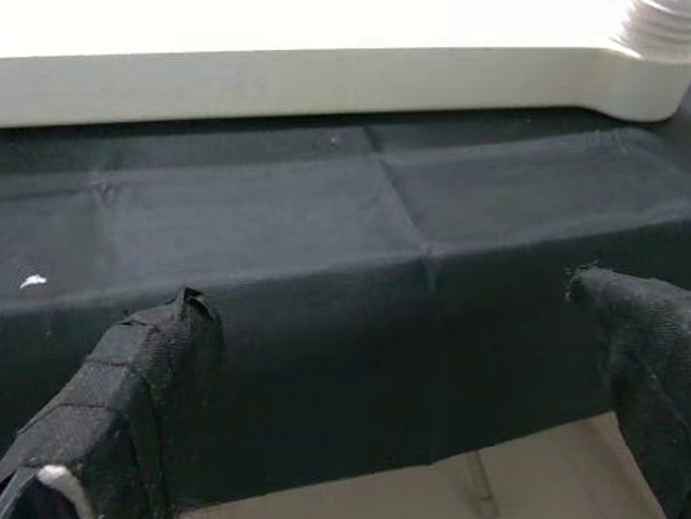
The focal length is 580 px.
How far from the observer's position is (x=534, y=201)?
24.3 centimetres

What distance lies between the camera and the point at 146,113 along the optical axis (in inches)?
10.90

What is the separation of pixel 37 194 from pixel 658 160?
0.928ft

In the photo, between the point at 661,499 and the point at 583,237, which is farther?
the point at 583,237

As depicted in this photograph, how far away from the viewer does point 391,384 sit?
9.01 inches

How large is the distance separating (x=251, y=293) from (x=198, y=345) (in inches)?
4.44

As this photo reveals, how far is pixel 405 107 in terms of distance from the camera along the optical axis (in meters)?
0.297

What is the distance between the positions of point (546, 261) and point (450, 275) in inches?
1.60

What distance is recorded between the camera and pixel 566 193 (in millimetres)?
251

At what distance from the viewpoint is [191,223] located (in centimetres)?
22.7

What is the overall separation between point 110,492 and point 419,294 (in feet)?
0.525

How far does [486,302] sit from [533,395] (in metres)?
0.059

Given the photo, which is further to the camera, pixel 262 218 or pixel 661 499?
pixel 262 218

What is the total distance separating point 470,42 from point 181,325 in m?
0.249

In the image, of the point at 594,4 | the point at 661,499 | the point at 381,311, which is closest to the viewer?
the point at 661,499

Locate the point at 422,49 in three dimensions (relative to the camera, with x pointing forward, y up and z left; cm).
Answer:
(28.1, 10.4, -3.8)

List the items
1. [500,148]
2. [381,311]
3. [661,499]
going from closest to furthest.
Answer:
[661,499]
[381,311]
[500,148]

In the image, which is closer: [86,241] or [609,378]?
[609,378]

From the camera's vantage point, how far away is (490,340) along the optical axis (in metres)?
0.232

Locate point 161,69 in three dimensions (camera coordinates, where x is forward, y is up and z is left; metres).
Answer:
(0.266, 0.088, 0.084)

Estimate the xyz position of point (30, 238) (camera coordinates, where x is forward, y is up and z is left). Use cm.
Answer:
(21.6, 0.8, 11.6)

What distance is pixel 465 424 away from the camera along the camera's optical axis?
0.250 metres

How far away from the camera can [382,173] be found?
0.257 m
